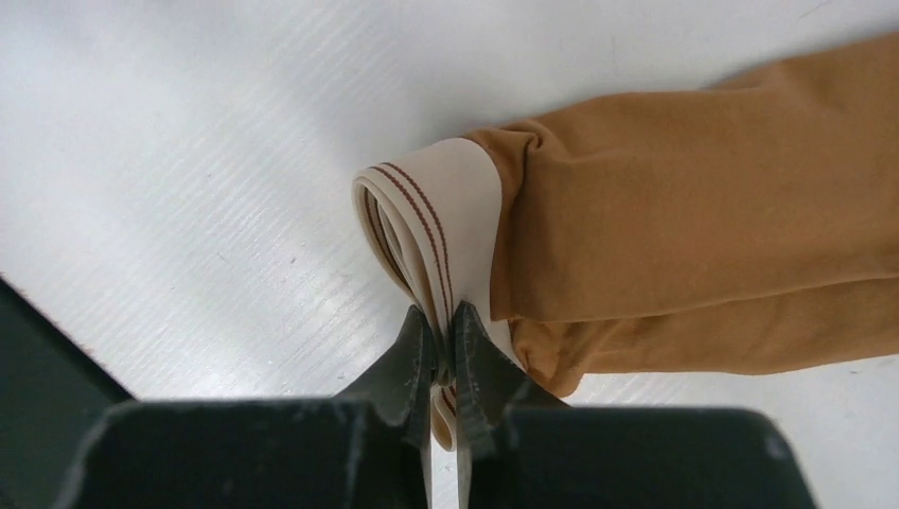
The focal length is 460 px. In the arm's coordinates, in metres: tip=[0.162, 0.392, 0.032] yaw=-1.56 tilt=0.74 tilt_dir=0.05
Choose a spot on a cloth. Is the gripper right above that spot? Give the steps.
Cloth: pixel (669, 230)
Going straight down, the gripper lands at: (449, 295)
Error right in the image: about 0.071 m
Error up in the image: about 0.025 m
Image right, in the arm's axes = (cos(yaw), sin(yaw)) = (cos(-1.56), sin(-1.56)) = (0.011, -1.000)
Image up, in the arm's axes = (-sin(yaw), cos(yaw)) = (1.000, 0.011)
Move = error right * image right + error up * image up = 0.071 * (0.011, -1.000) + 0.025 * (1.000, 0.011) = (0.026, -0.071) m
New position = tip + move = (0.162, 0.392) + (0.026, -0.071) = (0.188, 0.321) m
Distance to move = sqrt(0.026^2 + (-0.071)^2) = 0.076 m
Lined up (within 0.02 m)? 0.076 >= 0.02, so no
